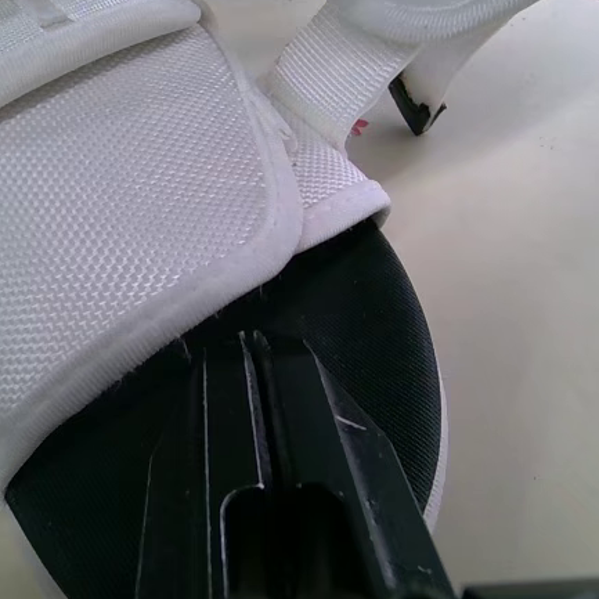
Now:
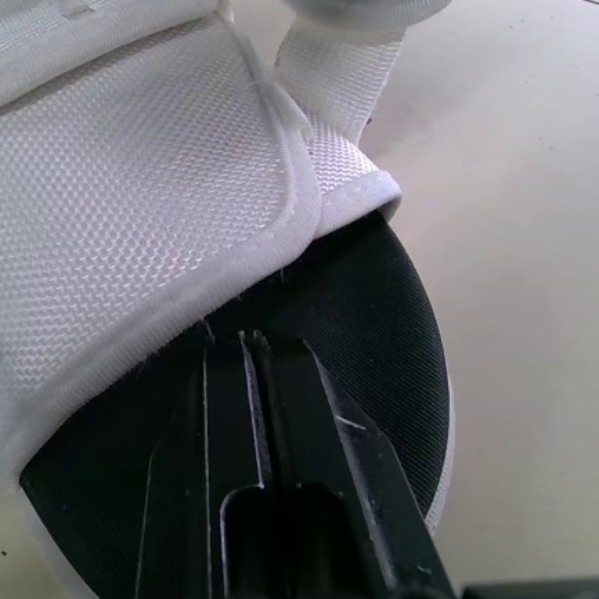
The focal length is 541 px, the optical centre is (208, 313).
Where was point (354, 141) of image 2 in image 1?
[342, 150]
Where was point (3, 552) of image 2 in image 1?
out of view
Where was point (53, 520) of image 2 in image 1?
[43, 534]
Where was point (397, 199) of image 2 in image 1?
[386, 209]
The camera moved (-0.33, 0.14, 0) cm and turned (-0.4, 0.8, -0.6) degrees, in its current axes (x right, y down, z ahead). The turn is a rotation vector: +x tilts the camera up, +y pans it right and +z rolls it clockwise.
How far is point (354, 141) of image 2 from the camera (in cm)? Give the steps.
In image 1: (342, 150)
Lens distortion: small
Without the rotation = (342, 150) rotated by (0.4, -0.8, 0.6) degrees = (336, 148)
Shift in x = 336 - 354 = -18 px
Pixels from centre = 336 - 208 = 128 px
Depth = (focal length · move right - pixels from centre · move ahead) / shift = (541 · (-0.33) - 128 · 0) / (-18) = (-178.53 - 0) / (-18) = -178.53 / (-18) = 9.9 cm
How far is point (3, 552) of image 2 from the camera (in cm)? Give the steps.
In image 1: out of view, so can't triangulate
Depth by eye ≈ 9.2 cm
